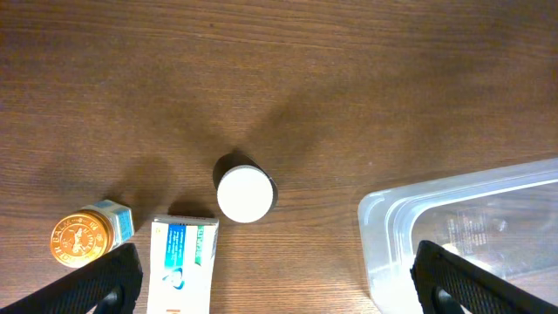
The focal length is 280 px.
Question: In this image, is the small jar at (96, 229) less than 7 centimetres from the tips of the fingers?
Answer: no

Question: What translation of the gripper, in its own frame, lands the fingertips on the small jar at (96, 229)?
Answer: 12.9 centimetres left; 6.0 centimetres down; 8.4 centimetres forward

